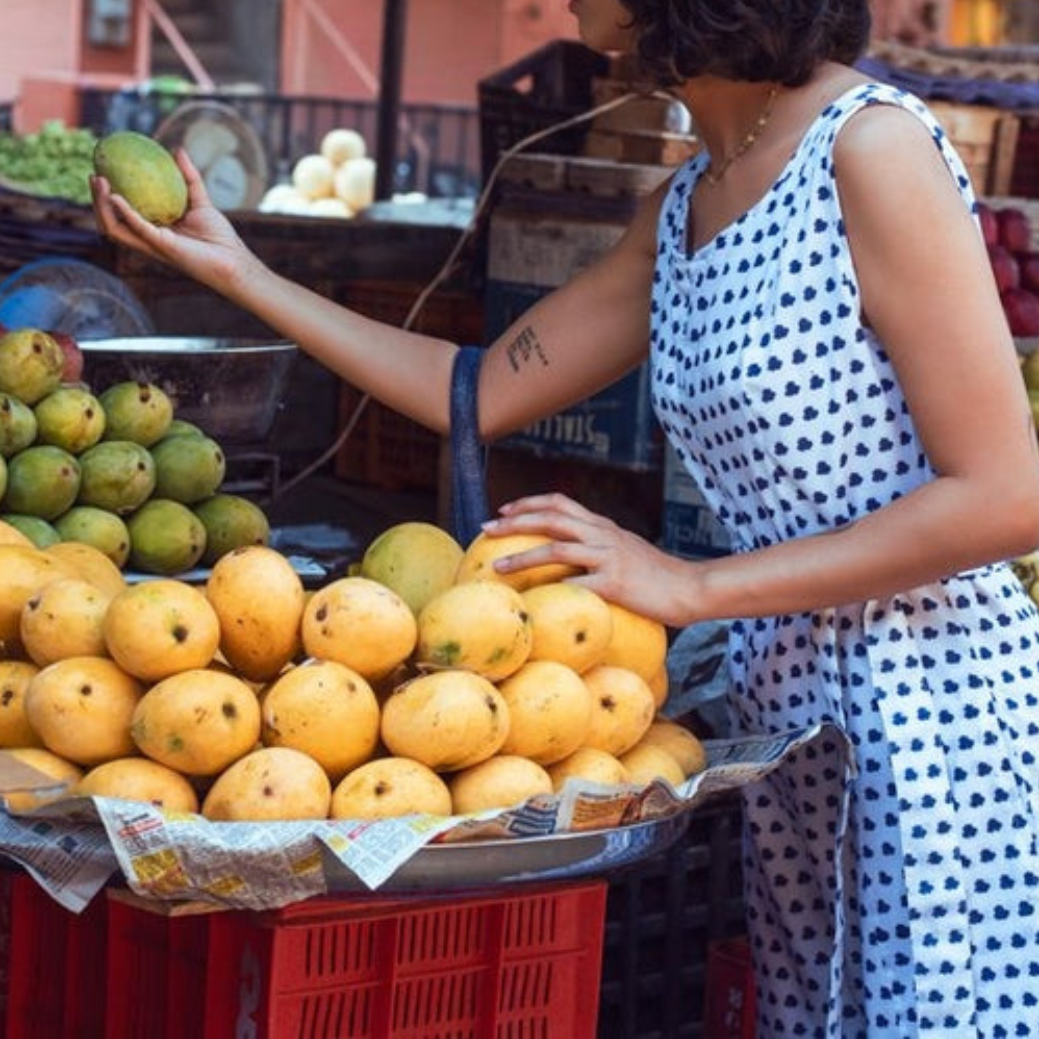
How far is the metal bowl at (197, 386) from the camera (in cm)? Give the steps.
Edge pixels: (78, 346), (298, 358)
True span ≈ 37.0 cm
Apparent span = √((298 - 78)² + (358 - 346)²) = 220 px
Focal length ≈ 2400 px
Depth = focal length × true span / apparent span = 2400 × 37.0 / 220 = 403.6 cm
